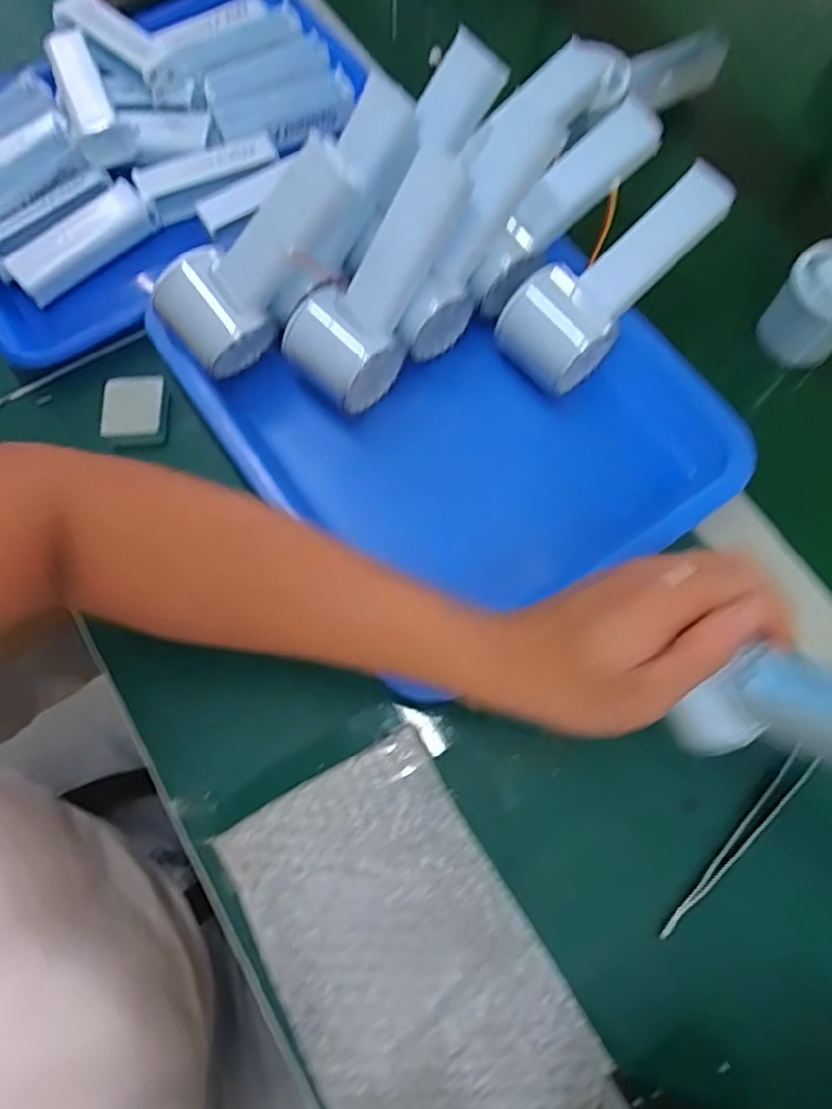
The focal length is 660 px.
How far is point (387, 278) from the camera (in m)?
0.365
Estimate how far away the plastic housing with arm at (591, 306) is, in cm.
40.5
